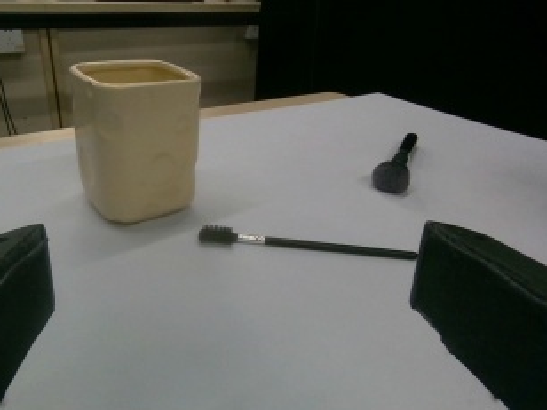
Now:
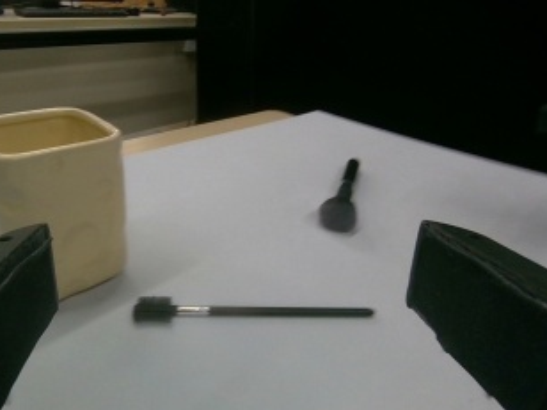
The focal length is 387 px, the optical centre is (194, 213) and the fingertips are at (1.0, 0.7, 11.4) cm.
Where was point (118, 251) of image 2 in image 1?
[189, 185]
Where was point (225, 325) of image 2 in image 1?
[279, 253]
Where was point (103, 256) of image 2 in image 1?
[176, 187]
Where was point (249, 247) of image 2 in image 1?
[304, 197]
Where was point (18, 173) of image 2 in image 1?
[118, 100]
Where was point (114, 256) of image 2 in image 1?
[185, 189]
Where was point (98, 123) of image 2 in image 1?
[180, 71]
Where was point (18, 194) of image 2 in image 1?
[116, 119]
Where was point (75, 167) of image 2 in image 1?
[162, 101]
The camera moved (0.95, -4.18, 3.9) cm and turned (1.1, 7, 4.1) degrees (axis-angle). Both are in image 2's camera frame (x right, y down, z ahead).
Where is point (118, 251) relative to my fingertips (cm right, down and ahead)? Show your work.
Match in image 1: (189, 185)
Lens distortion: small
With the camera's turn undone = (189, 185) rotated by (-1.1, -7, -4.1) degrees = (140, 194)
Disparity in y = 194 - 251 = -57 px
Pixels from centre = 194 - 213 = -19 px
Depth = (focal length · move down - pixels from centre · move ahead) / disparity = (387 · (-4.18) - (-19) · 3.9) / (-57) = (-1617.66 - (-74.1)) / (-57) = -1543.56 / (-57) = 27.1 cm
Right of the camera = (x - centre x) · depth / focal length = (118 - 194) · 27.1 / 387 = -5.3 cm
Down from the camera = (y - centre y) · depth / focal length = (251 - 213) · 27.1 / 387 = 2.7 cm
From the fingertips = (right, down, depth) - fingertips = (-5.3, 2.7, 27.1) - (1.0, 0.7, 11.4) = (-6.3, 2.0, 15.7) cm
Between the fingers? no
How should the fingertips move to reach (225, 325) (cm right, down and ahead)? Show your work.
Match in image 1: (279, 253)
Lens distortion: small
With the camera's turn undone = (279, 253) rotated by (-1.1, -7, -4.1) degrees = (233, 255)
Disparity in y = 255 - 325 = -70 px
Pixels from centre = 255 - 213 = 42 px
Depth = (focal length · move down - pixels from centre · move ahead) / disparity = (387 · (-4.18) - 42 · 3.9) / (-70) = (-1617.66 - 163.8) / (-70) = -1781.46 / (-70) = 25.4 cm
Right of the camera = (x - centre x) · depth / focal length = (225 - 194) · 25.4 / 387 = 2.0 cm
Down from the camera = (y - centre y) · depth / focal length = (325 - 213) · 25.4 / 387 = 7.4 cm
From the fingertips = (right, down, depth) - fingertips = (2.0, 7.4, 25.4) - (1.0, 0.7, 11.4) = (1.0, 6.7, 14.0) cm
Between the fingers? no
